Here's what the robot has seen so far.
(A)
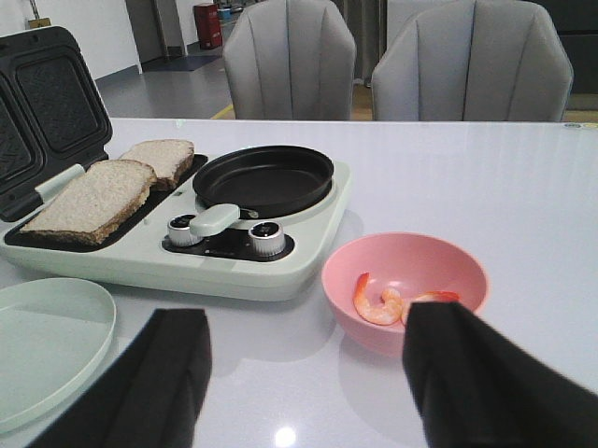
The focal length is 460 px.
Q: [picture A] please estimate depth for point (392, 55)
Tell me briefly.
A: Point (392, 55) has a depth from the camera of 48.2 inches.
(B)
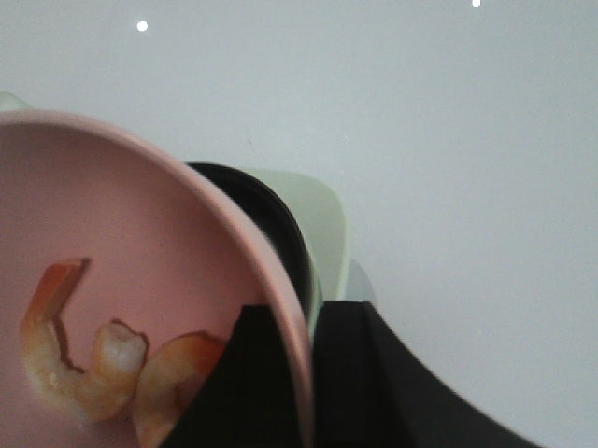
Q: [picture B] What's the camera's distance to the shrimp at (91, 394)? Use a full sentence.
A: The photo places the shrimp at (91, 394) at a depth of 5.9 inches.
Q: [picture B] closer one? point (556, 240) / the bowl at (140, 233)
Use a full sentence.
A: Between point (556, 240) and the bowl at (140, 233), the one more in the foreground is the bowl at (140, 233).
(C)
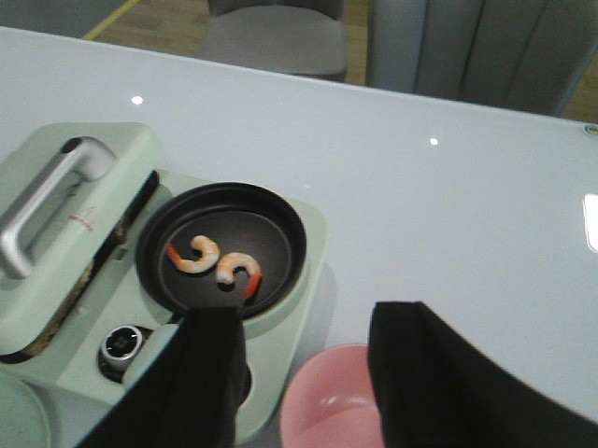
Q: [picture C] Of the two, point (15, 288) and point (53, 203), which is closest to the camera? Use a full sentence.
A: Looking at point (15, 288) and point (53, 203), the camera sits closer to point (15, 288).
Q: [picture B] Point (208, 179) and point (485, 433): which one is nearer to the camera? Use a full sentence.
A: Comparing point (208, 179) with point (485, 433), the nearer to the camera is point (485, 433).
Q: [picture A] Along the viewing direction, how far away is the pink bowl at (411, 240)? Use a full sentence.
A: The pink bowl at (411, 240) is at a depth of 16.8 inches.
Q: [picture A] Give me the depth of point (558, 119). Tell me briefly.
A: Looking through the camera, point (558, 119) is about 42.7 inches away.
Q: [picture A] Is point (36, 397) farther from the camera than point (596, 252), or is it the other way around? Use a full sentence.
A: Between point (36, 397) and point (596, 252), the greater distance from the camera belongs to point (596, 252).
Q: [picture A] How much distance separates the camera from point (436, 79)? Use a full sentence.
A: From where the picture was taken, point (436, 79) is about 49.4 inches away.
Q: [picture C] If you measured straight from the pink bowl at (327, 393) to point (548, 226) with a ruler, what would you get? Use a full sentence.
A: The Euclidean distance from the pink bowl at (327, 393) to point (548, 226) measures 14.1 inches.
